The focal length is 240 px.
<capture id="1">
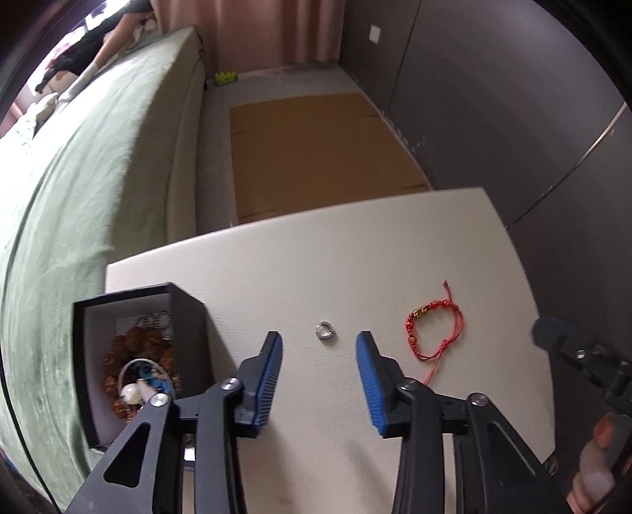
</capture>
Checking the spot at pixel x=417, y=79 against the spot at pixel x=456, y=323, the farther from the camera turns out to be the spot at pixel x=417, y=79.
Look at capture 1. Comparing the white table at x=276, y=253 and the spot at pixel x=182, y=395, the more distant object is the white table at x=276, y=253.
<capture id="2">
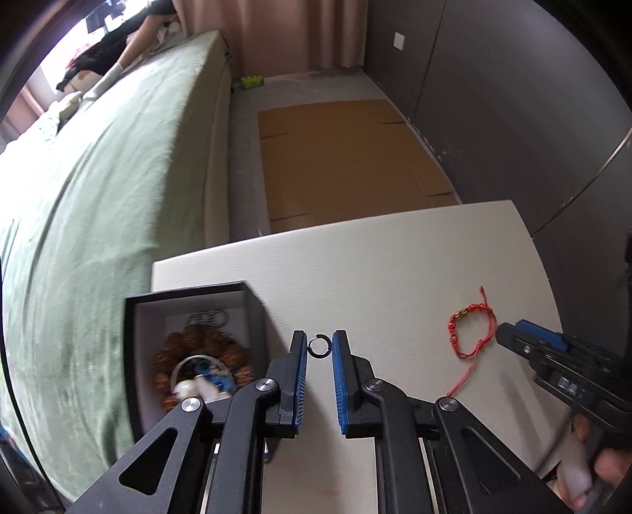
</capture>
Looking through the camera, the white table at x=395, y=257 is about 0.214 m away.
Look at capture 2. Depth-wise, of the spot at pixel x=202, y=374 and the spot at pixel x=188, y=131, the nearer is the spot at pixel x=202, y=374.
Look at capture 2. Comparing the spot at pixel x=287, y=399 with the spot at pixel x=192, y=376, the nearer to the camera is the spot at pixel x=287, y=399.
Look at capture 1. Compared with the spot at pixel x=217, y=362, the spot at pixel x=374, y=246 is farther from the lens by 0.039 m.
